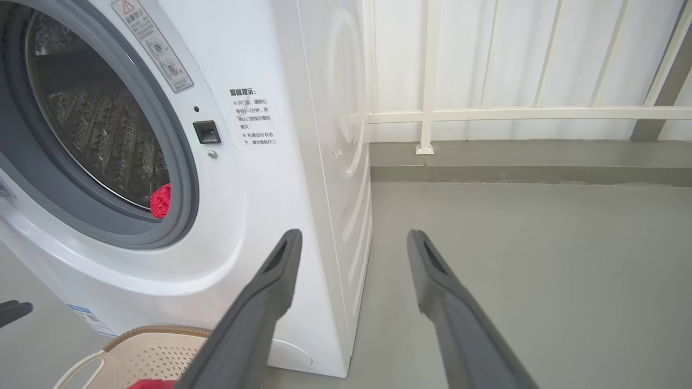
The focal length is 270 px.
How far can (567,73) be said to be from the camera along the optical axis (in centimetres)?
97.6

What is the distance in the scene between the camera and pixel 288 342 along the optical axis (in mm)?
437

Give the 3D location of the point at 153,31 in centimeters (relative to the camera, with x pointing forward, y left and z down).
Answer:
(21.8, 16.2, -15.8)

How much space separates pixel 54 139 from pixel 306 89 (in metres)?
0.479

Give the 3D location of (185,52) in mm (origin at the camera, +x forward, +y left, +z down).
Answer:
(222, 136, -140)

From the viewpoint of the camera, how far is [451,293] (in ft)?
0.257

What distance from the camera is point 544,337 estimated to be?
53.2 cm

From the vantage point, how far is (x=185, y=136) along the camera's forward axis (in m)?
0.275

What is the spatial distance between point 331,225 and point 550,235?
766 millimetres

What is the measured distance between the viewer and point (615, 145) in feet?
3.480

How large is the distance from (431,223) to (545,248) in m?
0.323

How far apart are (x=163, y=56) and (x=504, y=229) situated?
0.903 m

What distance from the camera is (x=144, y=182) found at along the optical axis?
0.631 metres

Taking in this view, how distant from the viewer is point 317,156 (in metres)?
0.283

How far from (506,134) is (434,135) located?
0.319 meters

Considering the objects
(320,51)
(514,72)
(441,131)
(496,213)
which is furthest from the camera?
(441,131)

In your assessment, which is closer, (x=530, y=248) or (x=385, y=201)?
(x=530, y=248)

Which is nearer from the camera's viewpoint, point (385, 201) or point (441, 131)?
point (385, 201)

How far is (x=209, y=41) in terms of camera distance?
197mm

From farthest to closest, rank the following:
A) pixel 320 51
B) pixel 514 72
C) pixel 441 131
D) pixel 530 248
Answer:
pixel 441 131 > pixel 514 72 > pixel 530 248 > pixel 320 51

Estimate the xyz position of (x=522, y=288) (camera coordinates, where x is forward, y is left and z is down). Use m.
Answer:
(0.637, -0.436, 0.179)

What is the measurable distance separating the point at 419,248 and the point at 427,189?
1.014m
